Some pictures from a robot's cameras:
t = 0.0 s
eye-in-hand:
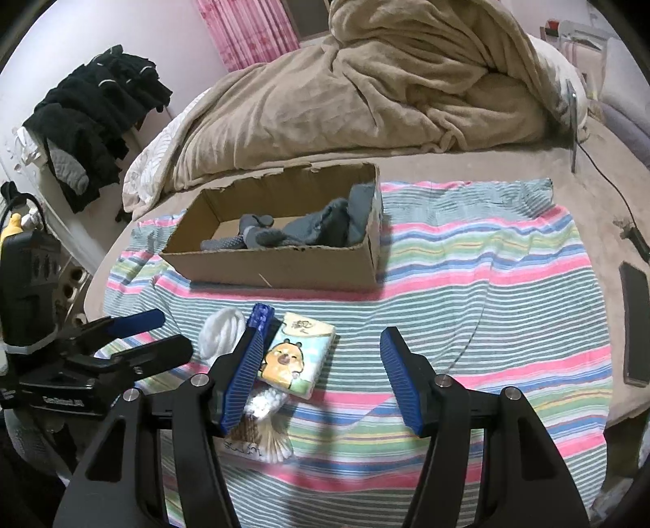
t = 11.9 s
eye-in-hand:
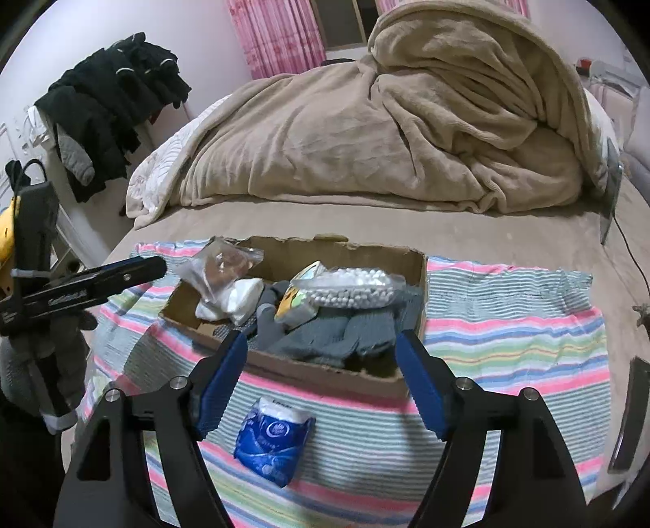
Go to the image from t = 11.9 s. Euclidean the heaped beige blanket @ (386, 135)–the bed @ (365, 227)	15.9 cm
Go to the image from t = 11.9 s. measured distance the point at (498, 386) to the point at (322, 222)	35.0 cm
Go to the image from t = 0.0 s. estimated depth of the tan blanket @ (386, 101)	36.0 cm
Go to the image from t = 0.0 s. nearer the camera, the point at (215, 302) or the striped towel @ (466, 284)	The striped towel @ (466, 284)
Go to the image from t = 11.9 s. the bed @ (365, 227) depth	38.9 cm
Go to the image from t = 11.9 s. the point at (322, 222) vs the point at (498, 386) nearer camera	The point at (498, 386)
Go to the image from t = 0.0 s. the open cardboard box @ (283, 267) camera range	22.6 cm
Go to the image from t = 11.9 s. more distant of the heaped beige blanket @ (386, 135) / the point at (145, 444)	The heaped beige blanket @ (386, 135)
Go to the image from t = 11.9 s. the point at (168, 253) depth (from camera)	40.9 cm
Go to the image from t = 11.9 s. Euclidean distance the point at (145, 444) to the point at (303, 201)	47.0 cm
